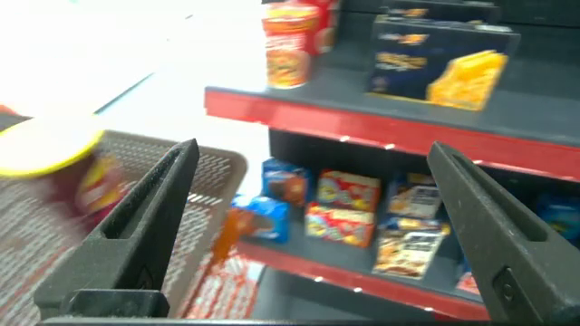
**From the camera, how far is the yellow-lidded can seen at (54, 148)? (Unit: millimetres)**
roughly 229 mm

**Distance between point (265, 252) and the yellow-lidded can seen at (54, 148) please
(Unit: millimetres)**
roughly 556 mm

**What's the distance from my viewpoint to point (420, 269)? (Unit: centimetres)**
roughly 63.0 cm

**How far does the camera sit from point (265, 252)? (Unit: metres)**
roughly 0.726 m

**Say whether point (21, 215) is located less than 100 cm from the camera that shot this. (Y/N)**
Y

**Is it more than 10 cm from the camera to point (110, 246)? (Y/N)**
N

